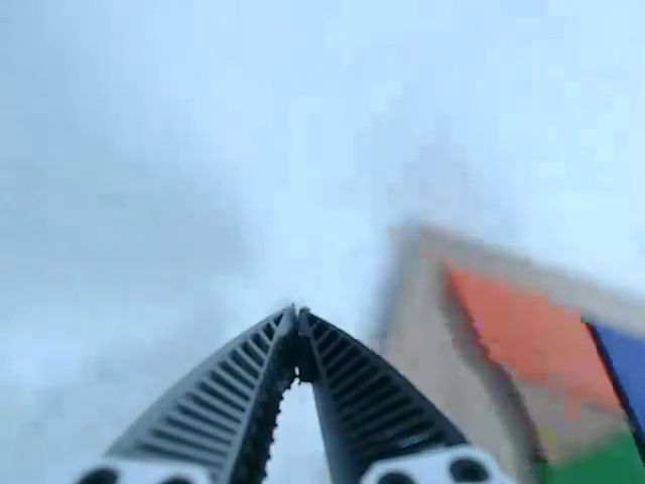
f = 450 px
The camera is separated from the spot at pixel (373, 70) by 0.15 meters.
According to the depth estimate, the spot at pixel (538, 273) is 0.16 meters from the camera.
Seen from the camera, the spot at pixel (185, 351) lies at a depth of 0.15 meters.
